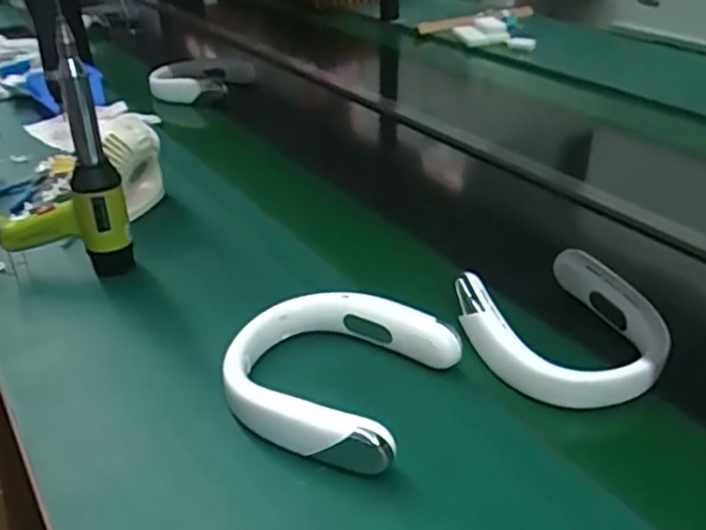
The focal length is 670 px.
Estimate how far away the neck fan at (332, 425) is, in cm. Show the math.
Edges: (223, 357), (395, 444)
Physical size ≈ 18.5 cm
Size in the image = √((395 − 223)² + (444 − 357)²) = 193 px
Distance = focal length × physical size / size in the image = 670 × 18.5 / 193 = 64.2 cm
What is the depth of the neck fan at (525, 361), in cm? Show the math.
Edges: (462, 328), (668, 328)
Physical size ≈ 21.7 cm
Size in the image = 668 − 462 = 206 px
Distance = focal length × physical size / size in the image = 670 × 21.7 / 206 = 70.6 cm
